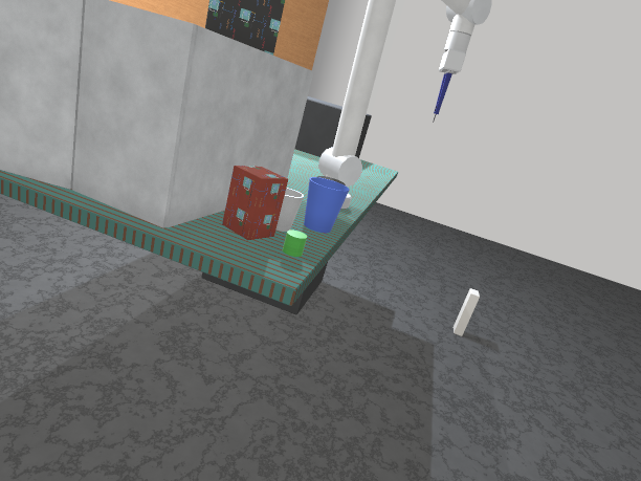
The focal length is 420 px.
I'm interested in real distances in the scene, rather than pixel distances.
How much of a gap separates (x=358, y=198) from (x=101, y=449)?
1.083 metres

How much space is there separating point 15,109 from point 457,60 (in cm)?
107.0

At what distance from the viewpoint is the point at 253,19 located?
2.825 feet

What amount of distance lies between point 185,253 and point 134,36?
13.64 inches

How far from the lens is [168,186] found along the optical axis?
0.703 metres

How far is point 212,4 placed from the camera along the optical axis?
2.728ft

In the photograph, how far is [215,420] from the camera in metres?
1.436

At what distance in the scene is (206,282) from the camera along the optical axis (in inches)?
90.80

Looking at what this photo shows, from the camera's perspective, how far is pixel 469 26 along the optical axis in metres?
1.204

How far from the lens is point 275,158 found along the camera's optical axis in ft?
3.448

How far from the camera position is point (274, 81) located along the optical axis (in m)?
0.904

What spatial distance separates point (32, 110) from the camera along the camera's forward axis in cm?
72.8

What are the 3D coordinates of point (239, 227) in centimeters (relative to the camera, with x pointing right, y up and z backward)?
(-15.3, 2.4, -78.8)

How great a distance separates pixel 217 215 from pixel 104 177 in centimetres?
21.4

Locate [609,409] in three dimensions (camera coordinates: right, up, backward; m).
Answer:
(1.530, -0.894, -2.194)

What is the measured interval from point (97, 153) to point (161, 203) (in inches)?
5.90

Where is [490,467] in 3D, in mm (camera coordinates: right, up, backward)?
(644, -862, -1571)
